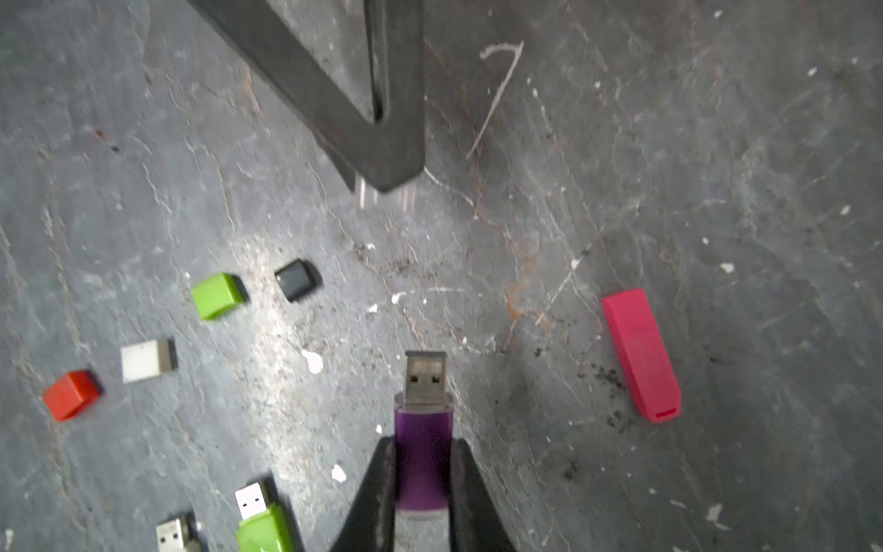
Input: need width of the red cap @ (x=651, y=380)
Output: 2.1 centimeters
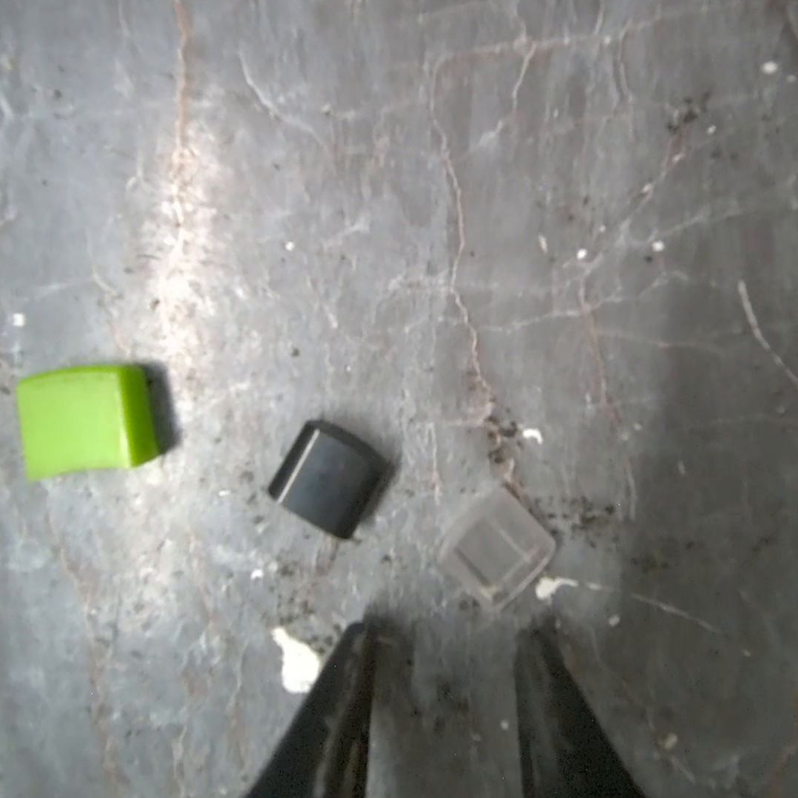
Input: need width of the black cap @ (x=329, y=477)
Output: 1.6 centimeters
